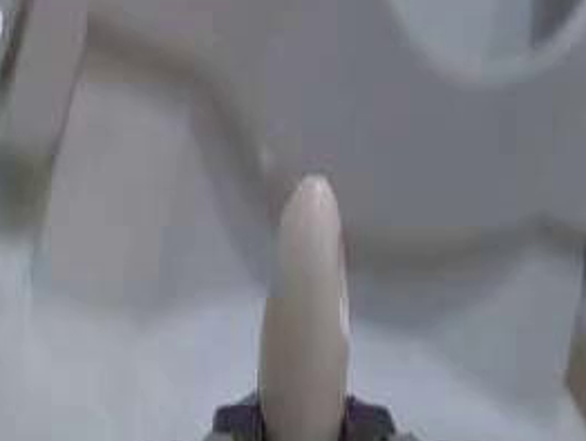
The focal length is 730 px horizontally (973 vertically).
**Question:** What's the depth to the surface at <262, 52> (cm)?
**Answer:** Approximately 31.9 cm.

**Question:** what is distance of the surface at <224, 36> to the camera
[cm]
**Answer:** Approximately 31.2 cm.

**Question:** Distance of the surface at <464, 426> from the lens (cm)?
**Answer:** Approximately 39.3 cm.

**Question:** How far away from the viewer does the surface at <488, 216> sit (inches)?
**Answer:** Approximately 15.7 in.

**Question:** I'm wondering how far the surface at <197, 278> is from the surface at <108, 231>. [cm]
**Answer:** Approximately 4.8 cm.

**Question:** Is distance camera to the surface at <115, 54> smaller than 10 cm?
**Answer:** No.

